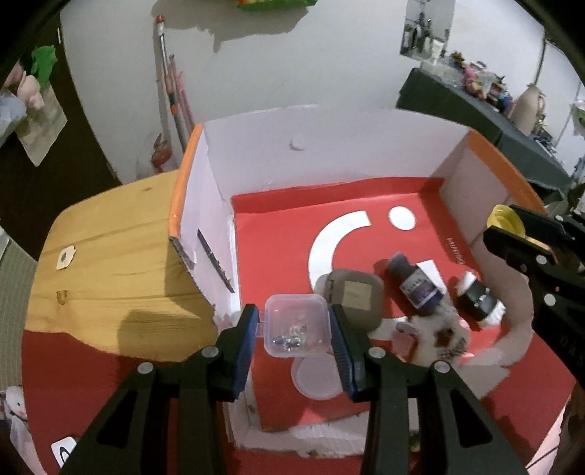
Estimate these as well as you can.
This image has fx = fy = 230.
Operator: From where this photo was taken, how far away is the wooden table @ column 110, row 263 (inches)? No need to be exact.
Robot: Approx. 8 in.
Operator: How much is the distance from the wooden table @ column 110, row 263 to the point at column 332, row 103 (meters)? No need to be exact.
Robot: Approx. 1.22 m.
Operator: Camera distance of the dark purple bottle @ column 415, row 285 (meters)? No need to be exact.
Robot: Approx. 0.16 m.
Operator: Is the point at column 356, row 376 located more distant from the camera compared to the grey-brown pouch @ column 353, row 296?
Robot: No.
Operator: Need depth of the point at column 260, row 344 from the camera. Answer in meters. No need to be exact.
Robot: Approx. 0.16 m.
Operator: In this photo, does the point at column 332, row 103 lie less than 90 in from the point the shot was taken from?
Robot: Yes.
